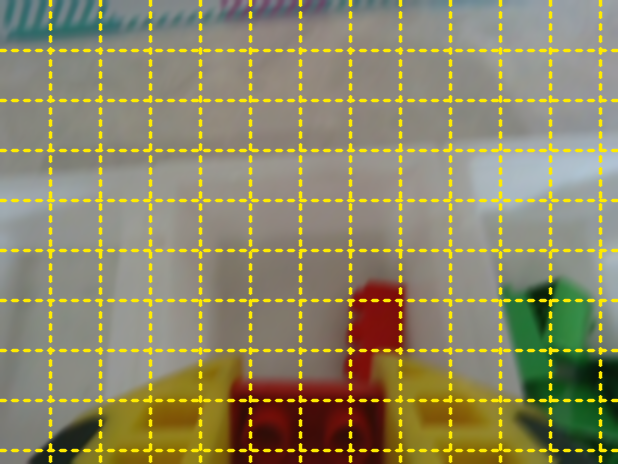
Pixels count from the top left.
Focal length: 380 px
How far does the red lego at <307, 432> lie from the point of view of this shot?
2.9 in
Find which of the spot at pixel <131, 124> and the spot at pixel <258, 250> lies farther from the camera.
The spot at pixel <131, 124>
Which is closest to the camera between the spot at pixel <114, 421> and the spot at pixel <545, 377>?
The spot at pixel <114, 421>
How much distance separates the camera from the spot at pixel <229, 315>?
8.3 in
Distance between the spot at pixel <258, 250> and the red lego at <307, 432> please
6.0 in
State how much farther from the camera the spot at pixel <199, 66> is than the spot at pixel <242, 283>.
2.4 in
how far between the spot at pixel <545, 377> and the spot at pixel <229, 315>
6.2 in
